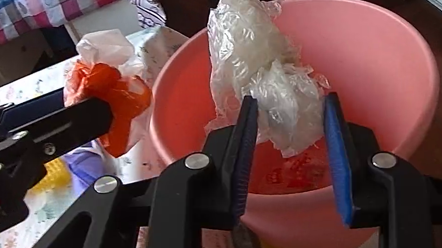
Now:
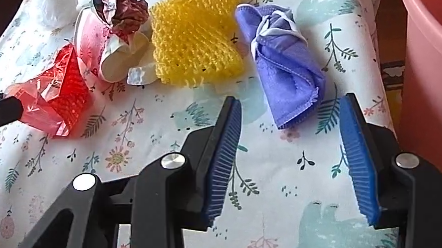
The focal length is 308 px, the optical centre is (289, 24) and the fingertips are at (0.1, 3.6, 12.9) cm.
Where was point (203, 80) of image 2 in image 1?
[52, 186]
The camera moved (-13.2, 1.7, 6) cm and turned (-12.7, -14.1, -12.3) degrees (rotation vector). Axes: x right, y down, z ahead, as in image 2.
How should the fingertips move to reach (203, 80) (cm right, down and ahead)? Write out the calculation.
Same point in image 1: (52, 186)
Lens distortion: too large to triangulate
Estimated depth ≈ 20.1 cm
Right of the camera ≈ -5.8 cm
Down from the camera ≈ 3.8 cm
Offset = (right, down, depth) - fingertips = (-5.8, 3.8, 20.1) - (0.1, 3.6, 12.9) = (-5.9, 0.2, 7.2) cm
Between the fingers? no
